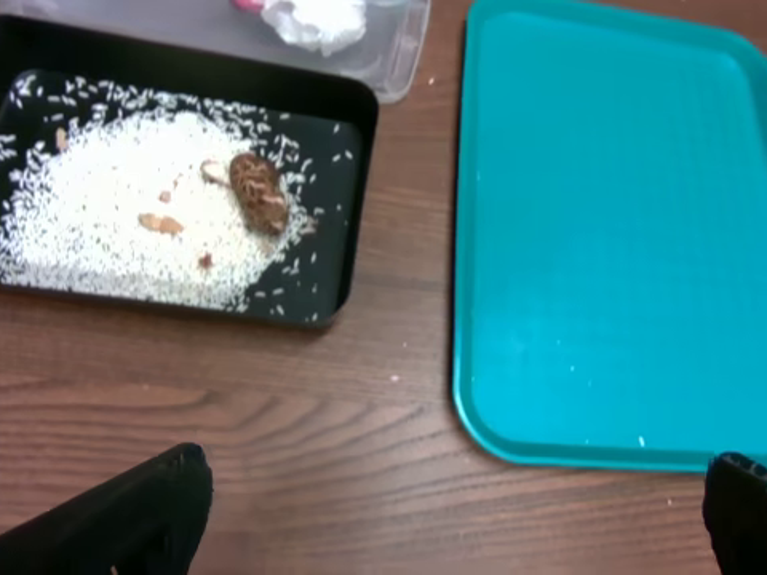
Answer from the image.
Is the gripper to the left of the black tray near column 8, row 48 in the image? Nope
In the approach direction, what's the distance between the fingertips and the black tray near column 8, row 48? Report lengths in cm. Roughly 31.4 cm
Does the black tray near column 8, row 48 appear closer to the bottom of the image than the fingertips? Nope
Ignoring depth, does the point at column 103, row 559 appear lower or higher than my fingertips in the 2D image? Lower
